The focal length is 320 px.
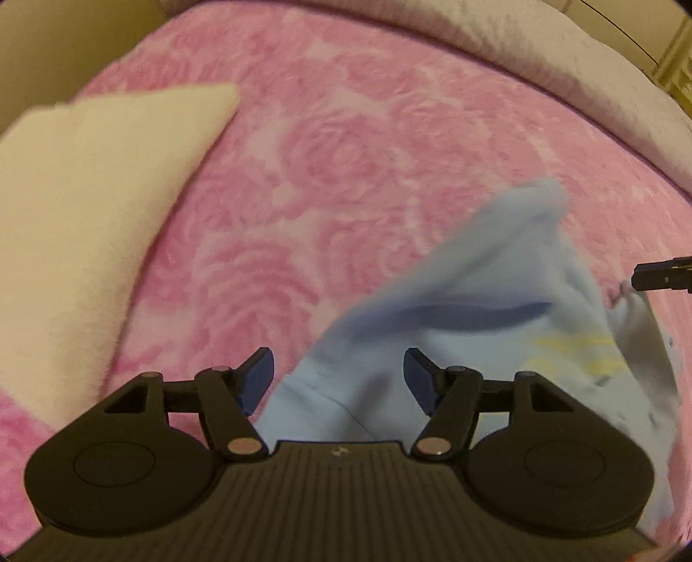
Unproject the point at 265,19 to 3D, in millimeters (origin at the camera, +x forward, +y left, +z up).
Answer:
(396, 124, 425)

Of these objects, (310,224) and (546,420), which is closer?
(546,420)

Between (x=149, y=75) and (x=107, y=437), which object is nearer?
(x=107, y=437)

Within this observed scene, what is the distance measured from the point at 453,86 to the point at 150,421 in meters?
0.488

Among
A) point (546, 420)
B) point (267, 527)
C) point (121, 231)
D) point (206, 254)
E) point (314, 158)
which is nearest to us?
point (267, 527)

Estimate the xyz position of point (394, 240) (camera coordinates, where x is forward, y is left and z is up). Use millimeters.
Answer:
(251, -43, 29)

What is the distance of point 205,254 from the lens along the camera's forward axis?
21.6cm

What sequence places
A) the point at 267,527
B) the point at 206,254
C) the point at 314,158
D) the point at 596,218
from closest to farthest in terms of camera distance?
the point at 267,527
the point at 206,254
the point at 314,158
the point at 596,218

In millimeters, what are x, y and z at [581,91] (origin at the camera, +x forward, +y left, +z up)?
(412, -470, 359)

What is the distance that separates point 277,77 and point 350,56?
12.2 centimetres

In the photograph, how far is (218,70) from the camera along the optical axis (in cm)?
31.9

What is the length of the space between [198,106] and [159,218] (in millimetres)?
110

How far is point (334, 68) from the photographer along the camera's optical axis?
0.355 metres

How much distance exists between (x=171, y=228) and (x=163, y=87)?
0.221 meters

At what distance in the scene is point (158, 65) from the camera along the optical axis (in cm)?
31.4

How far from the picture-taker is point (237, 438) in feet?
0.207

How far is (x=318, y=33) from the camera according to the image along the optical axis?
15.54 inches

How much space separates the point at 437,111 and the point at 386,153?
0.398 feet

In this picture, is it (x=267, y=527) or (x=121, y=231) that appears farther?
(x=121, y=231)

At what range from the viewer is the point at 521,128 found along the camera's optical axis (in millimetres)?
367

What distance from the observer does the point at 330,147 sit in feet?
0.939

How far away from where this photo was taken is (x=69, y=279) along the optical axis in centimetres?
14.0

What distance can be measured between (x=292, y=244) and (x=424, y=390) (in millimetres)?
156
